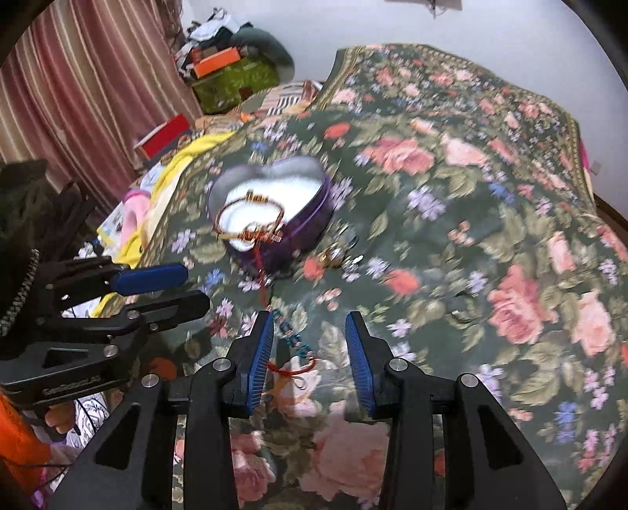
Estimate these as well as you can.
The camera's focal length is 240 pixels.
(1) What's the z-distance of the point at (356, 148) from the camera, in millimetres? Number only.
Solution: 202
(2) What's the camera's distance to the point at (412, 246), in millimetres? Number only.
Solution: 160
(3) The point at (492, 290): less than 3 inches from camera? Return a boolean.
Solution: False
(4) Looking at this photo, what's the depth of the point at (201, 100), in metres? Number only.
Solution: 1.318
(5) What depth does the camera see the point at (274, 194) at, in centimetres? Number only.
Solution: 18.5
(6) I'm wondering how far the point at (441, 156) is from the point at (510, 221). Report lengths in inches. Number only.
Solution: 3.4
